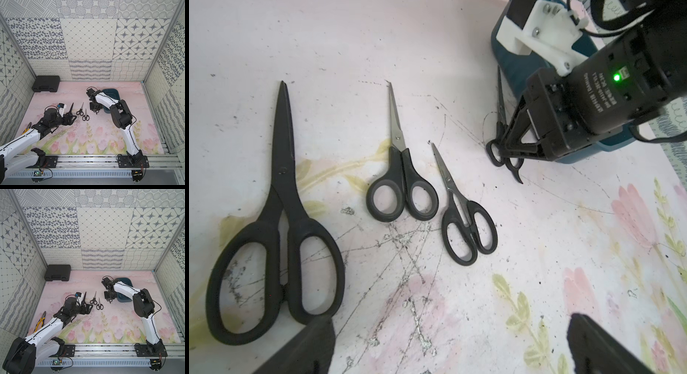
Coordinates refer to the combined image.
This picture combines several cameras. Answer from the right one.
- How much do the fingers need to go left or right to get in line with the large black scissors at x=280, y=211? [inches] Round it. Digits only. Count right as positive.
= -5
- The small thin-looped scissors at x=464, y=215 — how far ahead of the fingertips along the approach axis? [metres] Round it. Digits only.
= 0.15
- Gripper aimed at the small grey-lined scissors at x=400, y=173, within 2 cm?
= No.
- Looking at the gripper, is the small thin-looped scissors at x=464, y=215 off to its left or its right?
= right
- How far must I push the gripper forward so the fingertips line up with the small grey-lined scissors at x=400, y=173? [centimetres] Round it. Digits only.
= 14
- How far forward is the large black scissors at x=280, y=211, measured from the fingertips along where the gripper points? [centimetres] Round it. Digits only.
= 8
